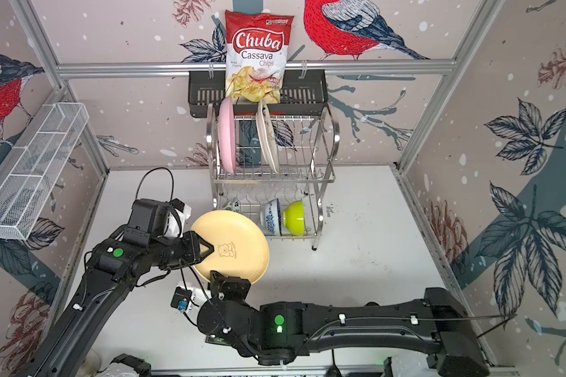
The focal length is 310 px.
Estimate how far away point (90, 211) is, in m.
1.171
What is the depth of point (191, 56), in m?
0.956
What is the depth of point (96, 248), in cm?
52.3
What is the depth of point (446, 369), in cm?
41.7
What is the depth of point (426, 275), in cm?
95.3
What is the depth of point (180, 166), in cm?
127.1
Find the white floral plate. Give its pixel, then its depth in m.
(265, 119), 0.863 m
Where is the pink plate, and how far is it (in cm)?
(226, 123), 71.3 cm
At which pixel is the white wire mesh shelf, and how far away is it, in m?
(28, 174), 0.784 m
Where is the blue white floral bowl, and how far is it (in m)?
(273, 219), 0.912 m
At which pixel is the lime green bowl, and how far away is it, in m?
(294, 217), 0.941 m
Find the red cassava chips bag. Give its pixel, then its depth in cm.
(256, 48), 84.1 cm
